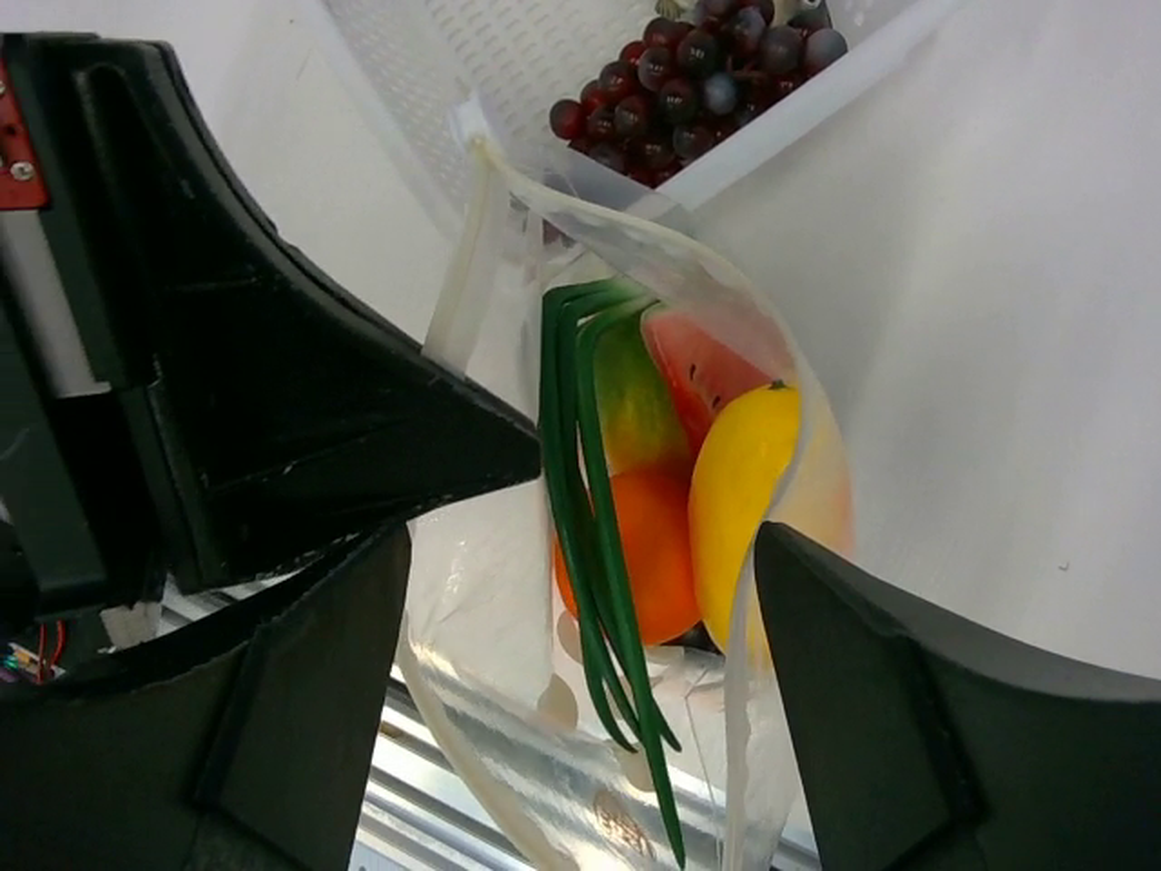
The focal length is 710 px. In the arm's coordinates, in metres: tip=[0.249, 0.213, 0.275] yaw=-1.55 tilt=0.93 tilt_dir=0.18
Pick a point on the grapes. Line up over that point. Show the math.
Grapes: pixel (688, 64)
Spot straight below the gripper: (663, 506)
Gap right in the picture ≈ 0.011 m
Gap up in the picture ≈ 0.206 m
Picture right, in the arm's axes = (cos(yaw), sin(yaw)) = (cos(-1.55), sin(-1.55)) = (0.021, -1.000)
Picture up, in the arm's axes = (-sin(yaw), cos(yaw)) = (1.000, 0.021)
Move = gap right × picture right + gap up × picture up = 0.011 × (0.021, -1.000) + 0.206 × (1.000, 0.021) = (0.206, -0.007) m
Target = tip + move = (0.249, 0.213) + (0.206, -0.007) = (0.455, 0.206) m
Distance to move = √(0.206² + (-0.007)²) = 0.206 m
Already lined up (within 0.02 m)? 0.206 ≥ 0.02, so no
